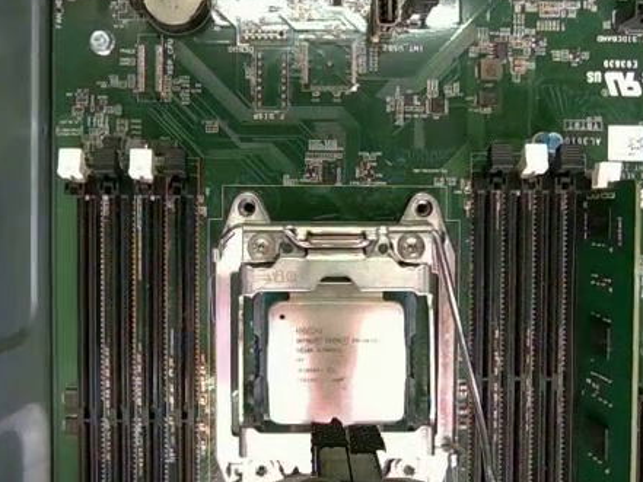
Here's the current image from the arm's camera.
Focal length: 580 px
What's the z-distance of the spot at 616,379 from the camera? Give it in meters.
0.163 m or so.
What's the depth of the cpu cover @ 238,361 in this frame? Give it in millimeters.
Somewhere near 184 mm.
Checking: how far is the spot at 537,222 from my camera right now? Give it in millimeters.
Somewhere near 182 mm.
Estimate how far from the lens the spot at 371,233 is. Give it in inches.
Its depth is about 7.1 in.
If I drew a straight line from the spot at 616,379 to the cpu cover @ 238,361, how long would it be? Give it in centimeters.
Around 11.1 cm.
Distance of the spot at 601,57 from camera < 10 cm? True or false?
false
